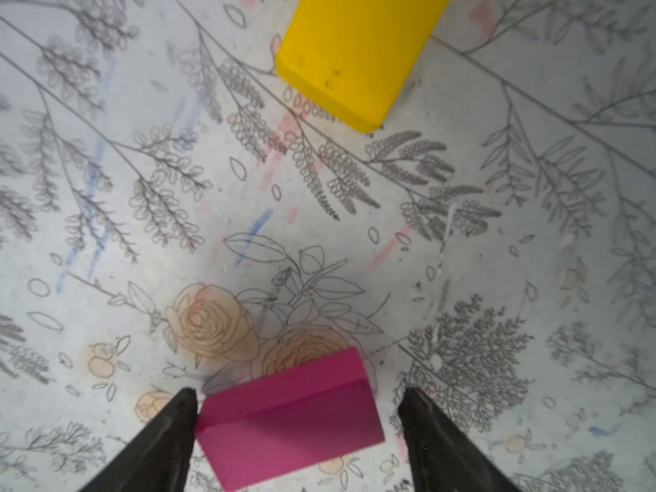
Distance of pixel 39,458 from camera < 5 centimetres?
No
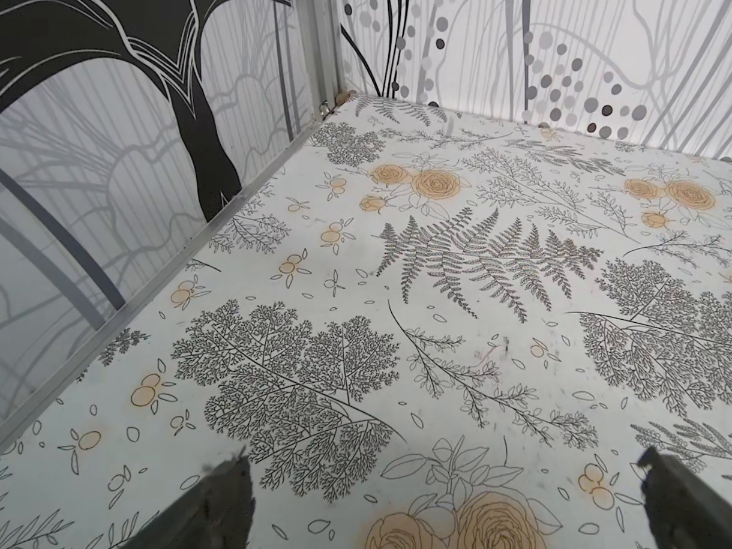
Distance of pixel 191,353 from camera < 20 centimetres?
No
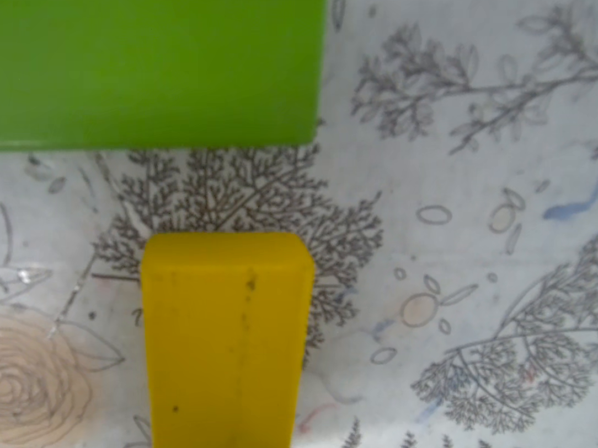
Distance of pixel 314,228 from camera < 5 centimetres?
No
